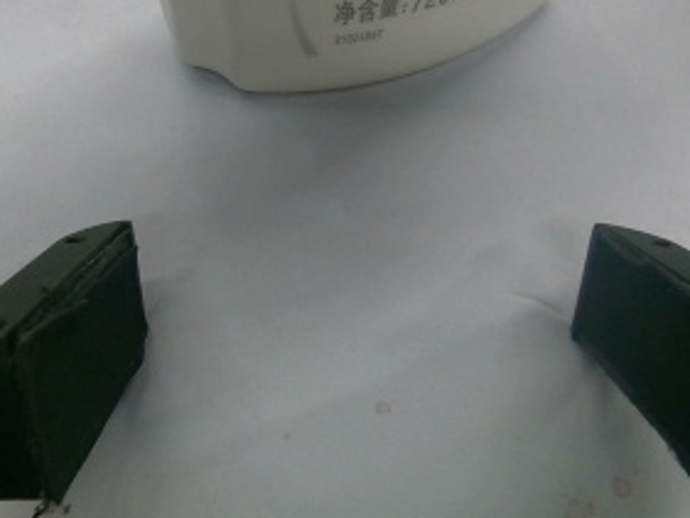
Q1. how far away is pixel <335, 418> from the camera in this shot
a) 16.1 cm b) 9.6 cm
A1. b) 9.6 cm

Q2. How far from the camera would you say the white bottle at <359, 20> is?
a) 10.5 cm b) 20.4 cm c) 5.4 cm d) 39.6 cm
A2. a) 10.5 cm

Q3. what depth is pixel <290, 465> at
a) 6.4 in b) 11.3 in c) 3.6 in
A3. c) 3.6 in

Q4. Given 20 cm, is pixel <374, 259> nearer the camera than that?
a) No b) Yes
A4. b) Yes

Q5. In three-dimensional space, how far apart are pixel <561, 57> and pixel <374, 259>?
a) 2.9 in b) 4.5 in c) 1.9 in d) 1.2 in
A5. a) 2.9 in

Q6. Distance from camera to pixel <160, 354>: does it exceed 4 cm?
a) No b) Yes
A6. b) Yes

